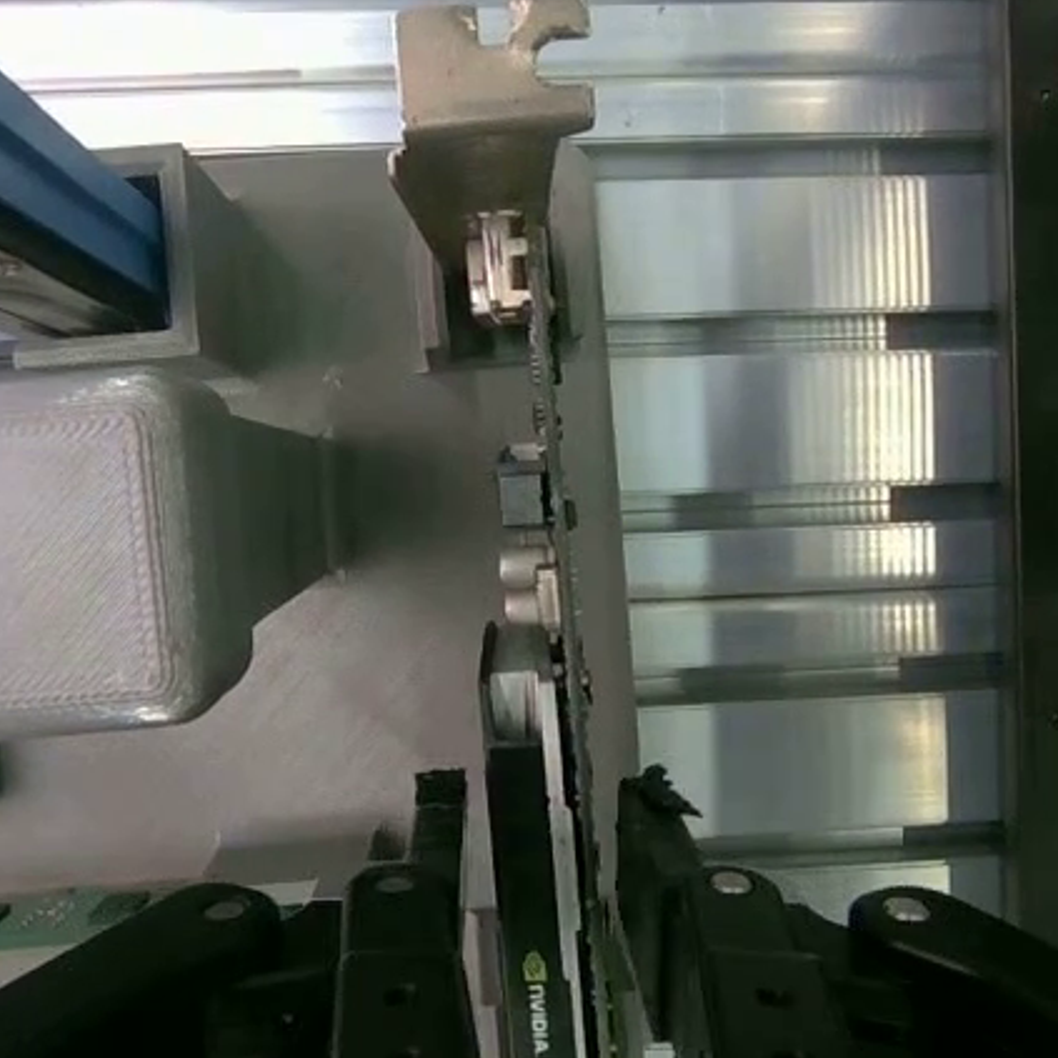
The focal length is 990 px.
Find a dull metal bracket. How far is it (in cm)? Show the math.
Position in the image: (483, 121)
Opposite edges: (404, 139), (586, 128)
Apparent size = √((586 - 404)² + (139 - 128)²) = 182 px
Actual size ≈ 1.8 cm
Distance = focal length × actual size / apparent size = 990 × 1.8 / 182 = 9.8 cm
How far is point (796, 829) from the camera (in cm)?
22.7
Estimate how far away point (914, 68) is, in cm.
22.2
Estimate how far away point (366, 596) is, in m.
0.217
